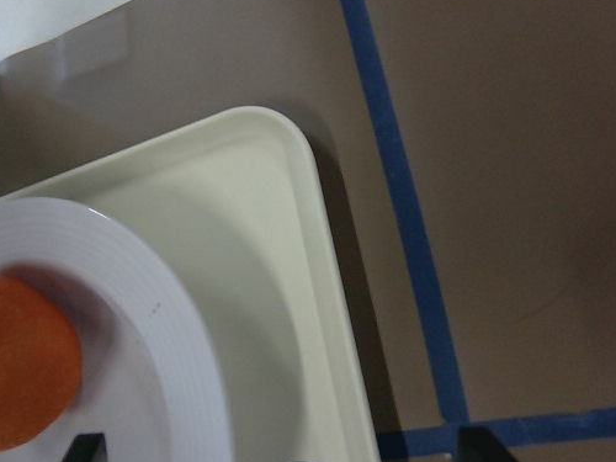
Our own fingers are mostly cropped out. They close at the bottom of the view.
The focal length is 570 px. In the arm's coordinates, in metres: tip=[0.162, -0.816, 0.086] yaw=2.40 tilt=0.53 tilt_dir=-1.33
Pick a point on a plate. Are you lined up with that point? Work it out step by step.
Plate: at (152, 391)
Where the gripper would land: (351, 416)
Offset right in the picture ≈ -0.094 m
Offset up in the picture ≈ 0.008 m
Picture right, in the arm's axes = (cos(yaw), sin(yaw)) = (cos(2.40), sin(2.40)) = (-0.737, 0.675)
Picture up, in the arm's axes = (-sin(yaw), cos(yaw)) = (-0.675, -0.737)
Move = offset right * picture right + offset up * picture up = -0.094 * (-0.737, 0.675) + 0.008 * (-0.675, -0.737) = (0.064, -0.069) m
Goal = tip + move = (0.162, -0.816) + (0.064, -0.069) = (0.226, -0.885) m
Length of the move = sqrt(0.064^2 + (-0.069)^2) = 0.094 m
Lined up (within 0.02 m)? 0.094 >= 0.02, so no
